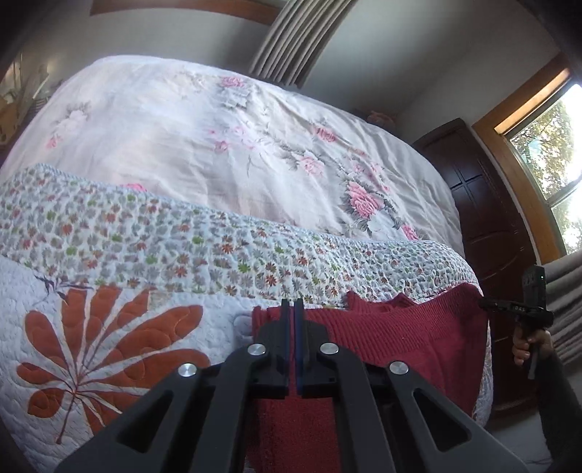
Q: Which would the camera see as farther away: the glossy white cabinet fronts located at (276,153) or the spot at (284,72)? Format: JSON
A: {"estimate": null}
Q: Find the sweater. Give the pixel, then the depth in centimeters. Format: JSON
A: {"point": [393, 338], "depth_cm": 23}
